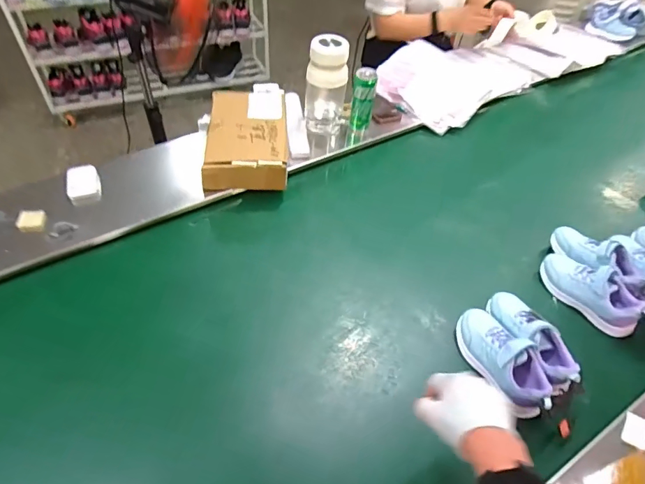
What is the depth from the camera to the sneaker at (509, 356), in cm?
69.1
